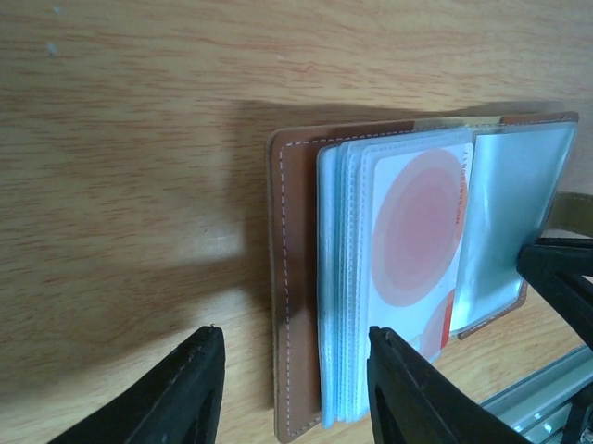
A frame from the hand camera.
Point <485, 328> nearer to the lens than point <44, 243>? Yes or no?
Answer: No
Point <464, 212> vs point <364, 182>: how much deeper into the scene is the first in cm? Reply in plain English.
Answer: About 3.5 centimetres.
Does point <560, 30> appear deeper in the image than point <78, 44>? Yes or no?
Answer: Yes
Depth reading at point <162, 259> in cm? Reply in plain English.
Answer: Somewhere near 9.6 centimetres.
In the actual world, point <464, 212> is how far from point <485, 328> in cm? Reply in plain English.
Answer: About 9.3 centimetres, straight-line.
